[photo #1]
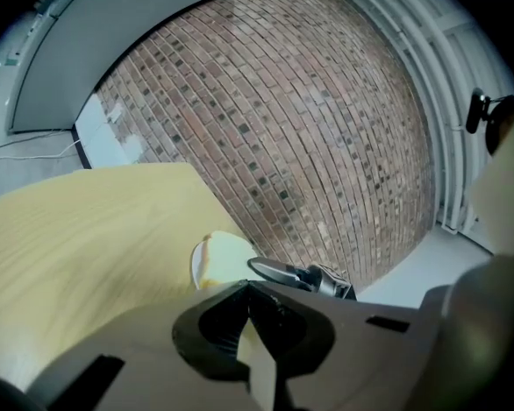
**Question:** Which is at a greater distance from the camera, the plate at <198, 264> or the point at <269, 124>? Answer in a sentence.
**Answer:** Of the plate at <198, 264> and the point at <269, 124>, the more remote from the camera is the point at <269, 124>.

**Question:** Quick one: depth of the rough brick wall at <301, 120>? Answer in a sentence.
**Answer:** The depth of the rough brick wall at <301, 120> is 59.9 cm.

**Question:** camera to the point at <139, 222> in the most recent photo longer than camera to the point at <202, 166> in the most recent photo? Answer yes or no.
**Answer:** no

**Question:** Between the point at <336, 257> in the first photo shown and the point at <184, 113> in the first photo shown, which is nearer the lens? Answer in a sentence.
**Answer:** Between the point at <184, 113> in the first photo shown and the point at <336, 257> in the first photo shown, the one more in the foreground is the point at <184, 113> in the first photo shown.

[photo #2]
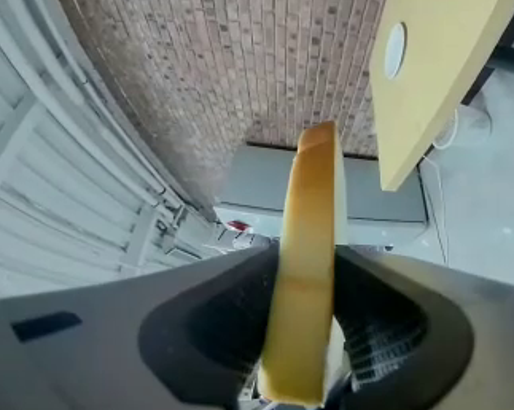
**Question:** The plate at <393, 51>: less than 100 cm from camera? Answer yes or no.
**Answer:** yes

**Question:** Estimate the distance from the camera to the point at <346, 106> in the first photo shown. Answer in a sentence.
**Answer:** From the lens, the point at <346, 106> in the first photo shown is about 58.1 cm away.

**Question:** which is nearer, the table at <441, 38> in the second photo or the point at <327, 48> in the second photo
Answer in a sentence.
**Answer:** The table at <441, 38> in the second photo and the point at <327, 48> in the second photo differ in depth, and the closer of them is the table at <441, 38> in the second photo.

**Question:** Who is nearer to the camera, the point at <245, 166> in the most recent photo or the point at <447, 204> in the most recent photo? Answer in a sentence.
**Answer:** Of the two, the point at <245, 166> in the most recent photo and the point at <447, 204> in the most recent photo, the one nearest the camera is the point at <447, 204> in the most recent photo.

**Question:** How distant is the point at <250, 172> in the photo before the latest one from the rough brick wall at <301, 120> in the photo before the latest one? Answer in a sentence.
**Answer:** The actual distance between the rough brick wall at <301, 120> in the photo before the latest one and the point at <250, 172> in the photo before the latest one is close to 37.7 cm.

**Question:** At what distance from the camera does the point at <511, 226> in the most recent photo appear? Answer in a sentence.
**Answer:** The distance from the camera to the point at <511, 226> in the most recent photo is 75.9 cm.

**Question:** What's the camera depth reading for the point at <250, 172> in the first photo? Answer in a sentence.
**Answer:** The distance from the camera to the point at <250, 172> in the first photo is 65.7 cm.

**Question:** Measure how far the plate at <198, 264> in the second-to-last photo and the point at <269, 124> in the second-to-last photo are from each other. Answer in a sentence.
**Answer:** The 3D distance between the plate at <198, 264> in the second-to-last photo and the point at <269, 124> in the second-to-last photo comes to 66.0 cm.

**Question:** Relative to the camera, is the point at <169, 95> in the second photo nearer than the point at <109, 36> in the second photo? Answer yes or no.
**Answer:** no

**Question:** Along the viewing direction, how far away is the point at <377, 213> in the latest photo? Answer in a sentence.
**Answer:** Judging by eye, the point at <377, 213> in the latest photo is 161.1 cm from the camera.

